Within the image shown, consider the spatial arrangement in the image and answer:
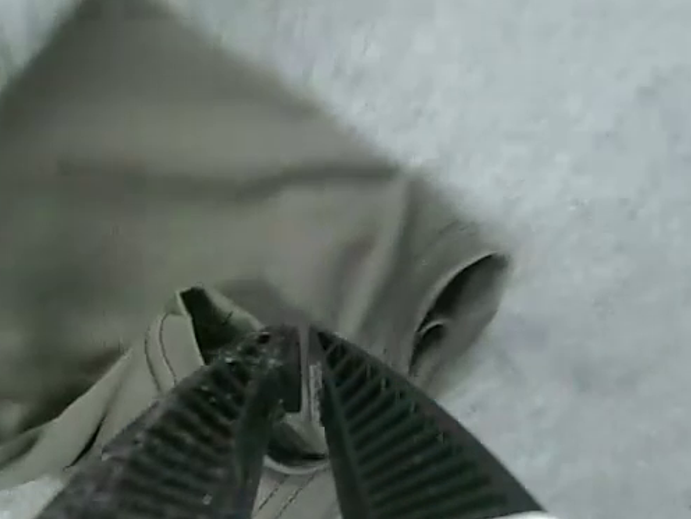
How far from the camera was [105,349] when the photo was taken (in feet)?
0.724

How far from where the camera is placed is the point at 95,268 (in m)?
0.222

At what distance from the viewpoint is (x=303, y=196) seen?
24.3 cm

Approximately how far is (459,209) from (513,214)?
2.3 cm

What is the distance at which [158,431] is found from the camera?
0.323ft

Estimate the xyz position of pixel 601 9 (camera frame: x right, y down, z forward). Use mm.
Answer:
(106, -104, 264)

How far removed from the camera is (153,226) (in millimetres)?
231

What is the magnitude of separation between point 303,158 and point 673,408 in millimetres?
180

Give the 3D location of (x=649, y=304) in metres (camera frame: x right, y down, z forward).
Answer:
(0.124, 0.018, 0.261)

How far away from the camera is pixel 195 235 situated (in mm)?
236

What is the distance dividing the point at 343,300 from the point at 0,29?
6.29 inches

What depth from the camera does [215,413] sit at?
4.11 inches

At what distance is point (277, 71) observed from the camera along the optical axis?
0.799ft

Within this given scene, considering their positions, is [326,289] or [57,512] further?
[326,289]

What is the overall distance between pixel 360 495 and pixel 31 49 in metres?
0.213

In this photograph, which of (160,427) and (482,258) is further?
(482,258)

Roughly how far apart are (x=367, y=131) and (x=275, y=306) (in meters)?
0.077

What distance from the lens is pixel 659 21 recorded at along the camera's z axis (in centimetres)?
26.8

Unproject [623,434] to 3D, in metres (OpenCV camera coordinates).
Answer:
(0.111, 0.070, 0.256)

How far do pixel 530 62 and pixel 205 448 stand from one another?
21.8 centimetres

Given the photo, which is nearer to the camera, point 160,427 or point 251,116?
point 160,427
